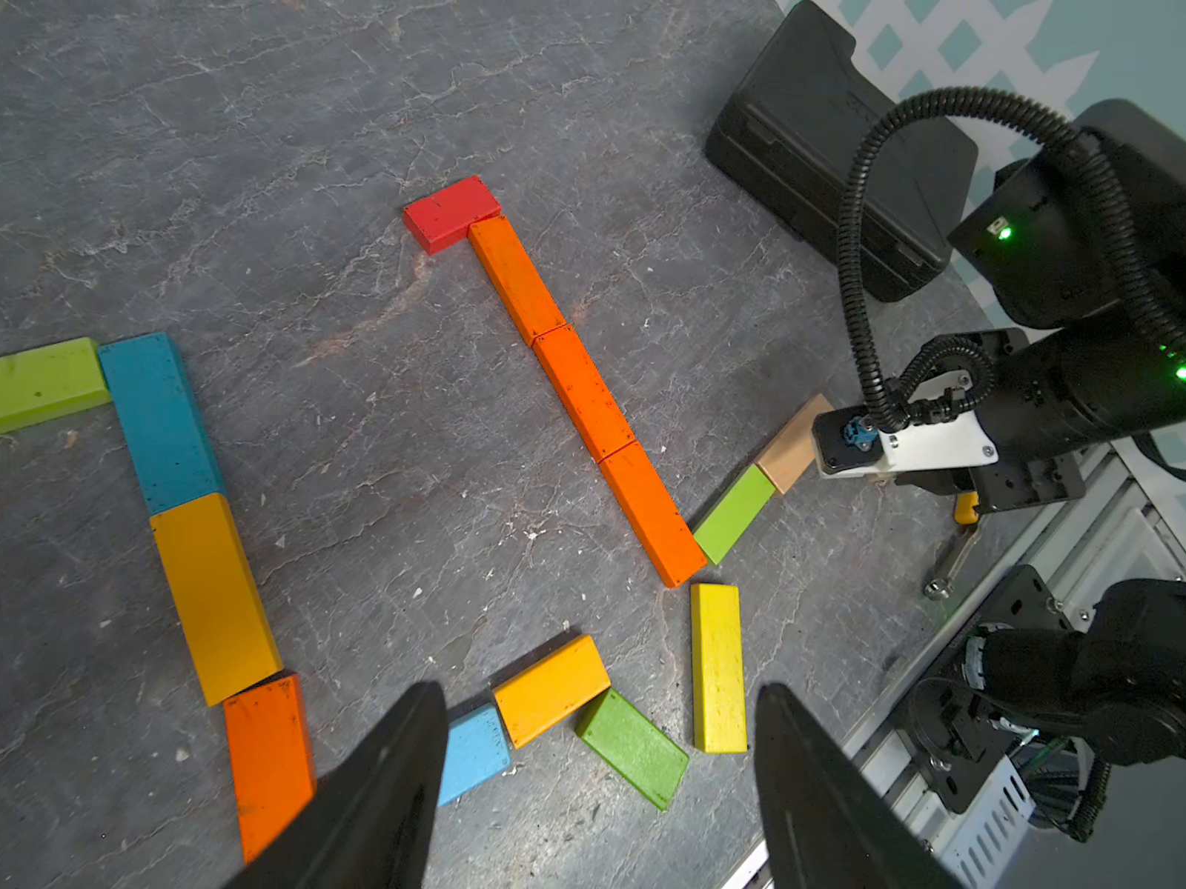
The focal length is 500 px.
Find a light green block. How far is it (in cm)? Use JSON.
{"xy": [44, 390], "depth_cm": 24.1}
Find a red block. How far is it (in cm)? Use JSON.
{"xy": [439, 220], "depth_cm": 33.8}
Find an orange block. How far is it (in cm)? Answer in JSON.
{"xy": [266, 724], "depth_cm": 23.0}
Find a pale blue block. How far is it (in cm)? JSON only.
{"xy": [479, 754], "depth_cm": 25.1}
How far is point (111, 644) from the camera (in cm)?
23.2
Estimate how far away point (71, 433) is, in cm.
25.2
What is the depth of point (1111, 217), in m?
0.183
